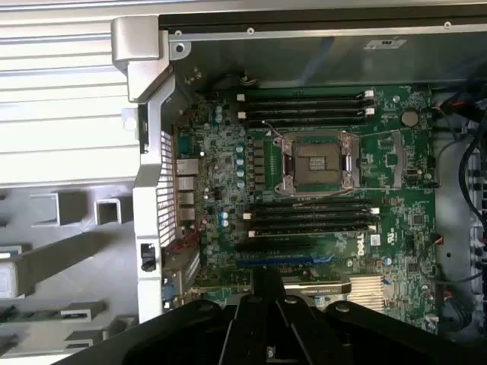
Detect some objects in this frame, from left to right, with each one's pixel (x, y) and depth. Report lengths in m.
- black cable: [148, 265], 0.209 m
- black cable: [243, 78], 0.328 m
- green computer motherboard: [332, 188], 0.359 m
- black cable: [465, 316], 0.368 m
- black cable: [472, 80], 0.355 m
- black cable: [479, 131], 0.315 m

